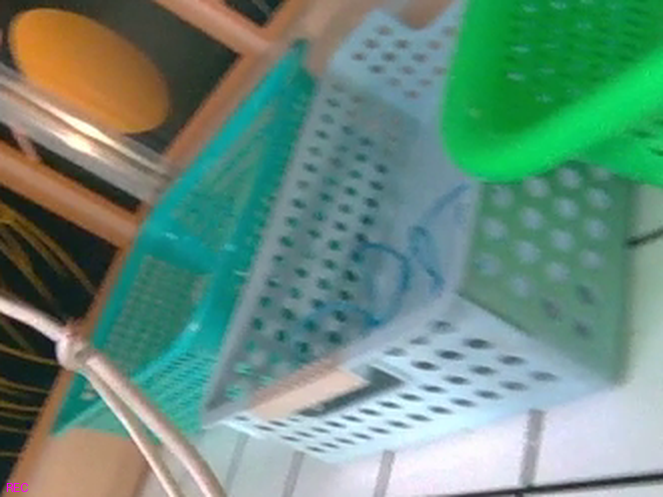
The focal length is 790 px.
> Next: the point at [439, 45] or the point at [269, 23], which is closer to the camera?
point at [439, 45]
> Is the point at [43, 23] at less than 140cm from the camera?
yes
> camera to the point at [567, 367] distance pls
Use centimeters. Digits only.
28.8
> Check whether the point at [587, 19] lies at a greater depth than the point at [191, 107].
no
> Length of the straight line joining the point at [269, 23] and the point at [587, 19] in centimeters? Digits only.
40.6
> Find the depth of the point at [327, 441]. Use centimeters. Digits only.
40.4
